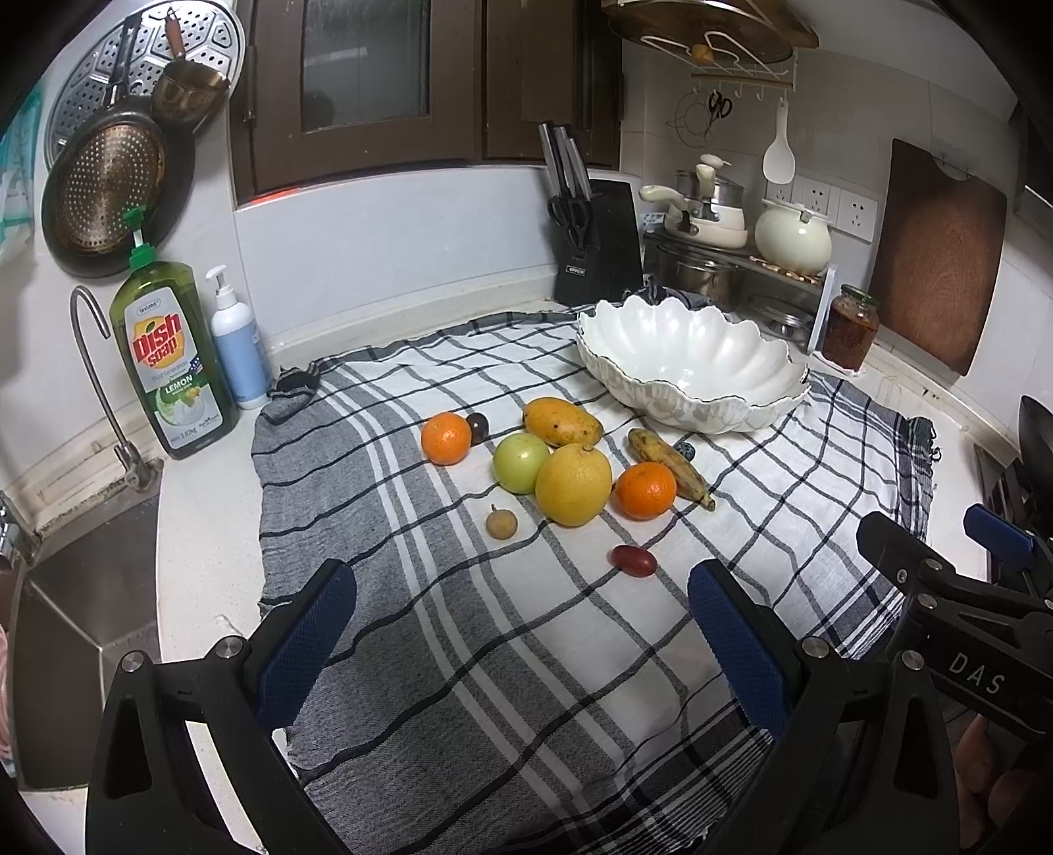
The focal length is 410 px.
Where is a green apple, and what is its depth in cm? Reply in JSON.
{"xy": [520, 463], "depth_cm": 31.6}
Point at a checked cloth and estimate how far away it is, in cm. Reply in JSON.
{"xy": [526, 658], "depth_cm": 22.4}
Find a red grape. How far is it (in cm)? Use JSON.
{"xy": [634, 559], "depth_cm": 26.7}
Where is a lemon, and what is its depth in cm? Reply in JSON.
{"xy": [572, 483], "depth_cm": 27.7}
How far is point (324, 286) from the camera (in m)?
0.49
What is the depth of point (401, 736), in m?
0.18
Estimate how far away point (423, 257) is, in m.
0.56
